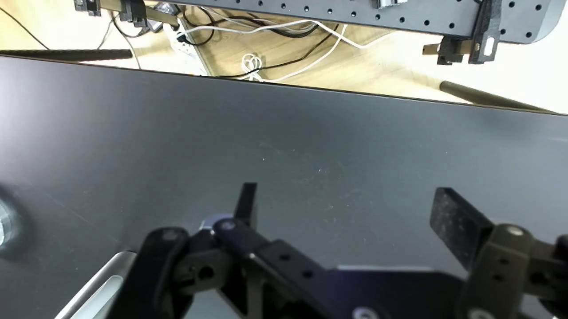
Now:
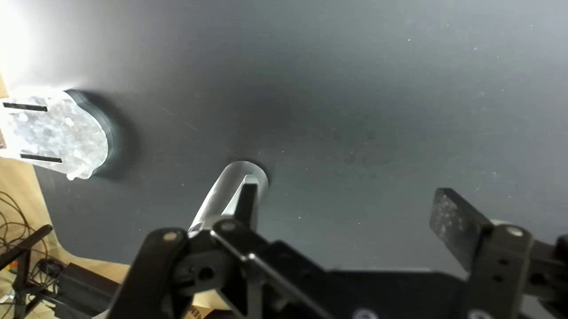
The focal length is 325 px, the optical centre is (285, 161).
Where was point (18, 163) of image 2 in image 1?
out of view
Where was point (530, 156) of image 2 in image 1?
[382, 263]
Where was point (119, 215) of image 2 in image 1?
[17, 294]
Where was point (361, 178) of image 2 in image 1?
hidden
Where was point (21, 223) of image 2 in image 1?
out of view
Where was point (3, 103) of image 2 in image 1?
out of view
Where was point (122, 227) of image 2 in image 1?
[20, 305]
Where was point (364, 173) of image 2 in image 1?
hidden
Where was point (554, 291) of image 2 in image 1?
on the gripper
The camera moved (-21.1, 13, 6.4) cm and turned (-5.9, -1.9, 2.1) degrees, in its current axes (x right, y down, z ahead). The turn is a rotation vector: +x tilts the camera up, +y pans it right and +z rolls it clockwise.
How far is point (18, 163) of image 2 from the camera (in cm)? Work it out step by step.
Same point in image 1: out of view, so can't triangulate
Estimated depth ≈ 170.7 cm
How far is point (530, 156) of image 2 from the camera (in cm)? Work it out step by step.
Same point in image 1: (382, 263)
Lens distortion: small
With the camera's turn undone = (382, 263) rotated by (5.9, 1.9, -2.1) degrees = (394, 224)
Disparity in x = 394 − 530 = -136 px
Pixels from centre = 394 − 285 = 109 px
Depth = (focal length × move right − pixels from centre × move ahead) / disparity = (325 × (-21.1) − 109 × 6.4) / (-136) = (-6857.5 − 697.6) / (-136) = -7555.1 / (-136) = 55.6 cm
